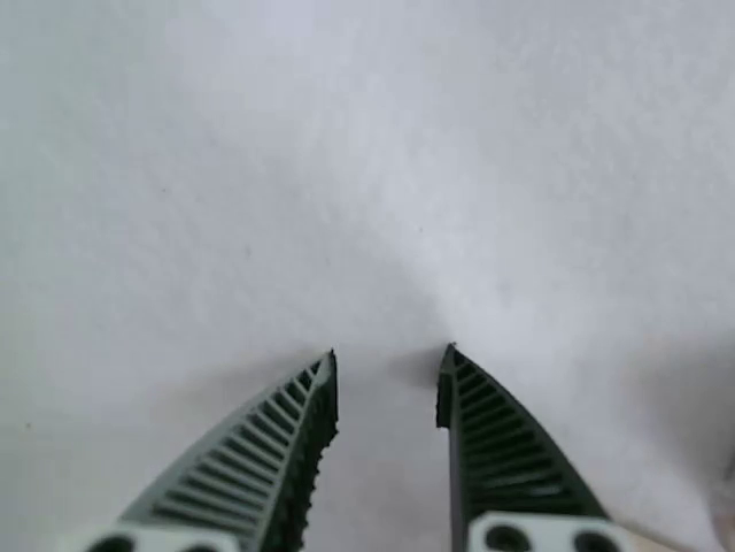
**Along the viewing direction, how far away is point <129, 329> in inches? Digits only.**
5

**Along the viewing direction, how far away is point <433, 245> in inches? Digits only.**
5

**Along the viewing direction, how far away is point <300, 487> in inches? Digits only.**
4

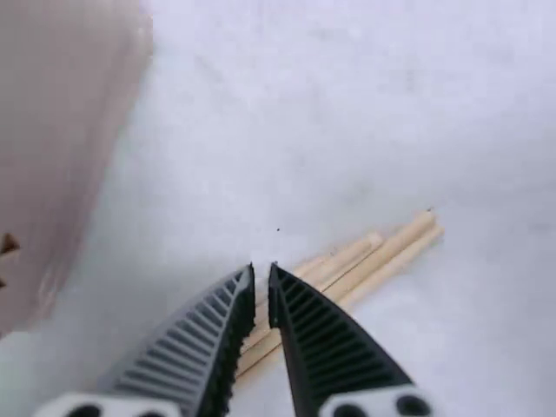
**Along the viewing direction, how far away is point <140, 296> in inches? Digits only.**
7

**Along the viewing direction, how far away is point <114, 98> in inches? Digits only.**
5

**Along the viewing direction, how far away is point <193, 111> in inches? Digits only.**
6

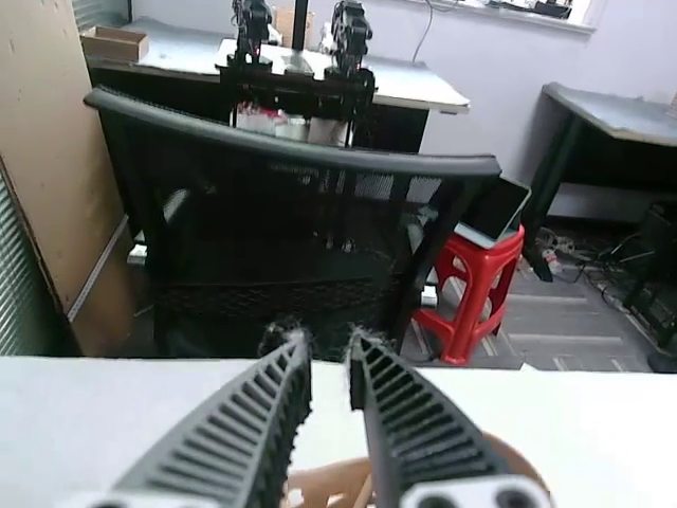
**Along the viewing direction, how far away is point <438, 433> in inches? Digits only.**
4

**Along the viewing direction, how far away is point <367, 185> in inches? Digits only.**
24

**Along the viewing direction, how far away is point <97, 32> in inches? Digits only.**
57

